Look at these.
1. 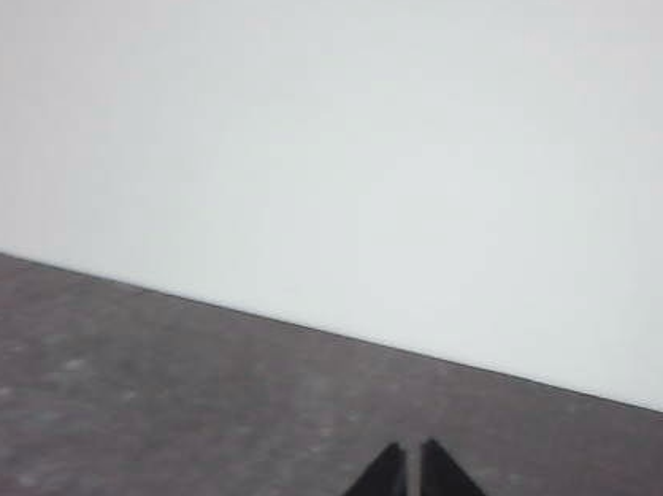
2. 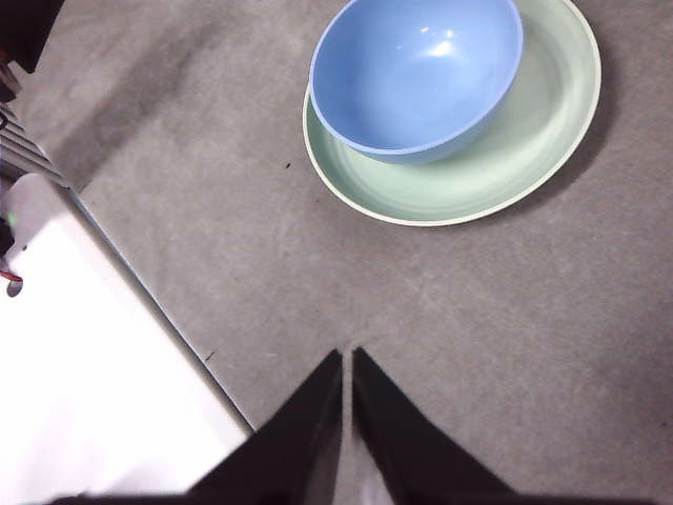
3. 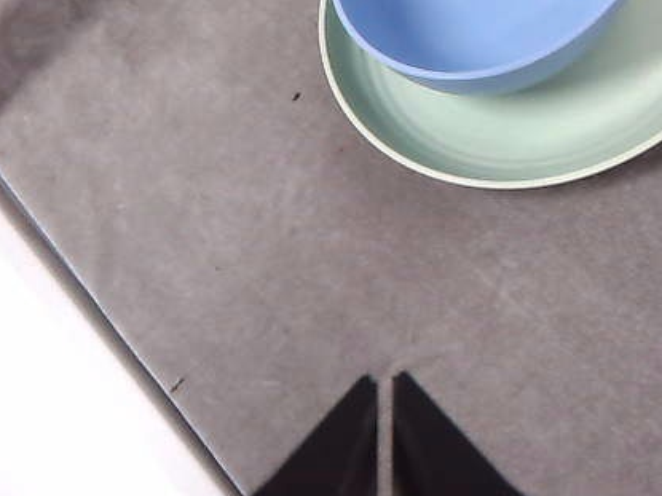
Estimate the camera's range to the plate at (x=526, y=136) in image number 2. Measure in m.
0.318 m.
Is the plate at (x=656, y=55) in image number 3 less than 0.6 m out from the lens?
Yes.
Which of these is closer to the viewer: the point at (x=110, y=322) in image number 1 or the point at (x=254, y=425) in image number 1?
The point at (x=254, y=425) in image number 1.
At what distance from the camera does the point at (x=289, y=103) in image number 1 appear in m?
0.769 m.
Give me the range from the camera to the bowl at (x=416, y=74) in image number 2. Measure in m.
0.354 m.
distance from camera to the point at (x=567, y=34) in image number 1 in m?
0.653 m.
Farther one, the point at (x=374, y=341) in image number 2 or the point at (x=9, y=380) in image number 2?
The point at (x=9, y=380) in image number 2.
